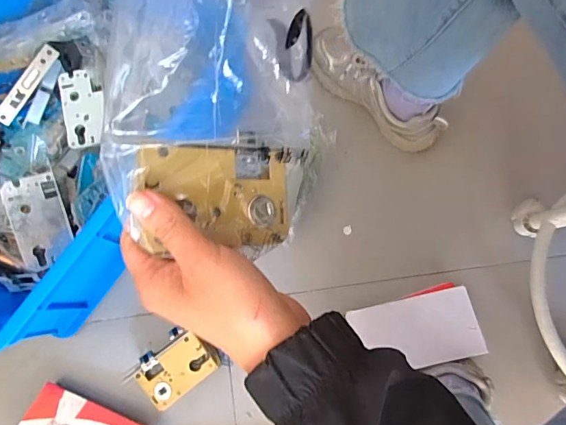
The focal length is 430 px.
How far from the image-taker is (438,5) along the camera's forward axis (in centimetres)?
40.4

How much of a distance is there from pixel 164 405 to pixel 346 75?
521 mm

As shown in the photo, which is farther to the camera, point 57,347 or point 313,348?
point 57,347

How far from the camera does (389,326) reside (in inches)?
22.69

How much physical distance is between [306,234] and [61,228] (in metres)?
0.340

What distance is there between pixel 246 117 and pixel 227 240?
0.239 ft

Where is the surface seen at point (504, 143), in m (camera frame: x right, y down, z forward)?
(0.376, -0.118, 0.735)

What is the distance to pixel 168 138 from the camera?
0.232 meters

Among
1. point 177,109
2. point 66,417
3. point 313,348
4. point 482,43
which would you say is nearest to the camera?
point 313,348

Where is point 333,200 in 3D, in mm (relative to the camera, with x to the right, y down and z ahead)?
(77, -19, 660)

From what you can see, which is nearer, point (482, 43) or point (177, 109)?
point (177, 109)

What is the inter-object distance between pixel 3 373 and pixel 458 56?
716 mm

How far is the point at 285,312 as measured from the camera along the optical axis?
20.9 centimetres

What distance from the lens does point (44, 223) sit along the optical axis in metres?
0.569

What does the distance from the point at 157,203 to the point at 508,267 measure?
1.934ft

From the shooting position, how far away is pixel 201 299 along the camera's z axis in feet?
0.691

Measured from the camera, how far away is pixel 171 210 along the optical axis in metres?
0.223

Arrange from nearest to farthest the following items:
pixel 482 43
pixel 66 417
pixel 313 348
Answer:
pixel 313 348
pixel 482 43
pixel 66 417

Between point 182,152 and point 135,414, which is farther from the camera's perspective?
point 135,414

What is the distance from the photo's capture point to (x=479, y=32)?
1.337 feet

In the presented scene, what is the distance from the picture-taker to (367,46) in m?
0.532

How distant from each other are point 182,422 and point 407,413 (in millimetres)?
504

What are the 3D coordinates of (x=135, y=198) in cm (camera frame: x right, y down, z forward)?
(-7.6, -0.7, 21.9)
